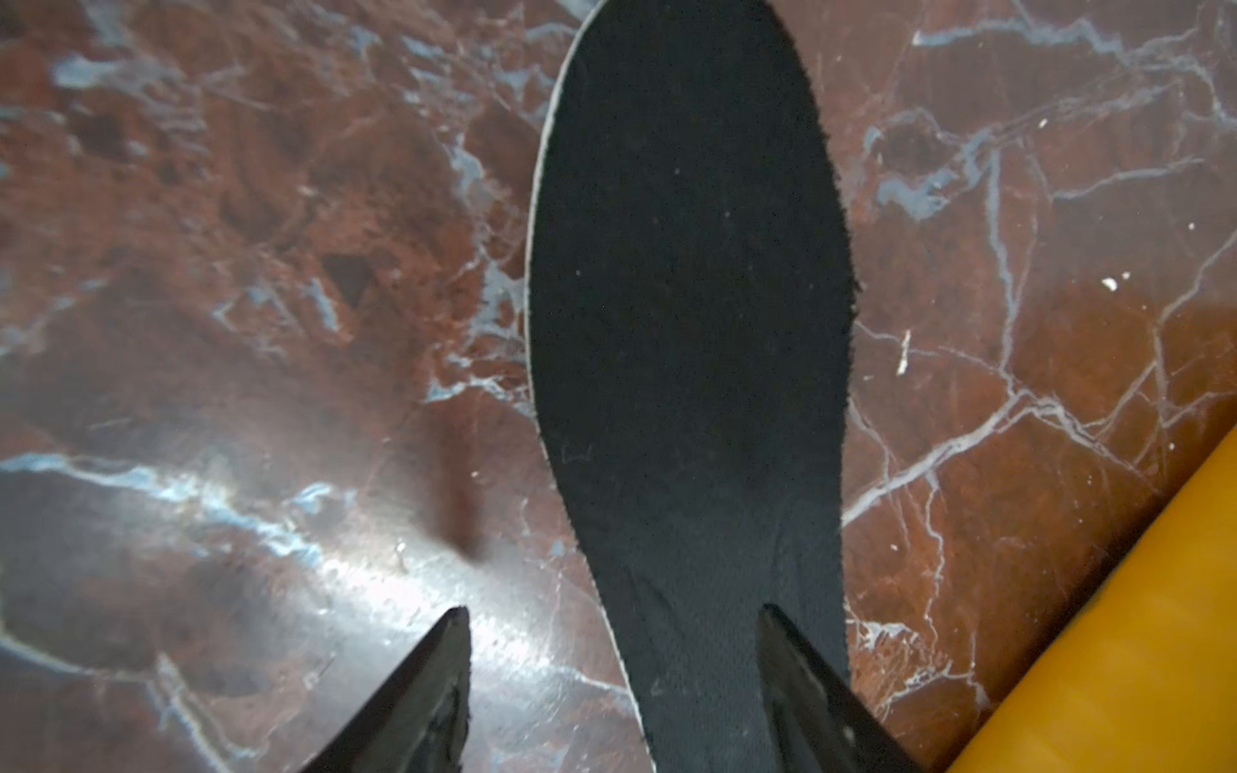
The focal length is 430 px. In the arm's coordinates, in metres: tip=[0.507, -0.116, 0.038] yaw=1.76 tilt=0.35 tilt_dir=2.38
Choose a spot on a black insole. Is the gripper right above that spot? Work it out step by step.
Black insole: at (689, 272)
Going straight down, the gripper lands at: (598, 577)
Gap right in the picture ≈ 0.022 m
Gap up in the picture ≈ 0.070 m
Picture right, in the arm's axes = (cos(yaw), sin(yaw)) = (cos(1.76), sin(1.76)) = (-0.188, 0.982)
Picture up, in the arm's axes = (-sin(yaw), cos(yaw)) = (-0.982, -0.188)
Move = gap right × picture right + gap up × picture up = 0.022 × (-0.188, 0.982) + 0.070 × (-0.982, -0.188) = (-0.073, 0.008) m
New position = tip + move = (0.507, -0.116) + (-0.073, 0.008) = (0.434, -0.108) m
Distance to move = √((-0.073)² + 0.008²) = 0.073 m
Lined up (within 0.02 m)? 0.073 ≥ 0.02, so no
